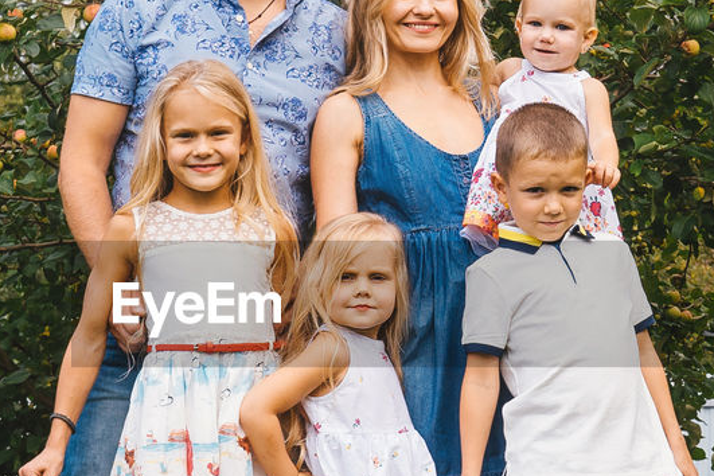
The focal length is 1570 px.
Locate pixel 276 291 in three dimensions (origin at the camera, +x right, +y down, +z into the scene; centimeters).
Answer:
(-17, 11, 336)

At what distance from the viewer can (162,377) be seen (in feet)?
10.8

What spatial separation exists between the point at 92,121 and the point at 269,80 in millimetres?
403

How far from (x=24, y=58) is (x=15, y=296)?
1235 millimetres

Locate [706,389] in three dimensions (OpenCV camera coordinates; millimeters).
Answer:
(1285, 557, 5767)

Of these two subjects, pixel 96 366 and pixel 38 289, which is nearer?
pixel 96 366

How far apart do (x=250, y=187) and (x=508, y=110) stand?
0.58 meters

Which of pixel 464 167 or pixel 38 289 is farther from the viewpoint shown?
pixel 38 289

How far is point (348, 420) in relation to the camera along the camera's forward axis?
10.7 feet

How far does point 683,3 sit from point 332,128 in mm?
1359

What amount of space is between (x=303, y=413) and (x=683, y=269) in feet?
10.7

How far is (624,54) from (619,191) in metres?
0.53

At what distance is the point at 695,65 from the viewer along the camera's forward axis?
447 centimetres

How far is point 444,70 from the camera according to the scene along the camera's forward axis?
358 centimetres

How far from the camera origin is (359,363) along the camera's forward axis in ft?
10.8

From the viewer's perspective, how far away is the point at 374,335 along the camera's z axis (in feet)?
11.0

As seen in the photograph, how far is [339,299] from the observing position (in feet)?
10.7

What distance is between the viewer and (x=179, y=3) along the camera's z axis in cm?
353

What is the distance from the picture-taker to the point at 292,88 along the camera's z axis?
11.5ft

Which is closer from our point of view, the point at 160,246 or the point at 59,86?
the point at 160,246

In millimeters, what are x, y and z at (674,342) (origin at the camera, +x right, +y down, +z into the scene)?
(1174, 386, 5807)
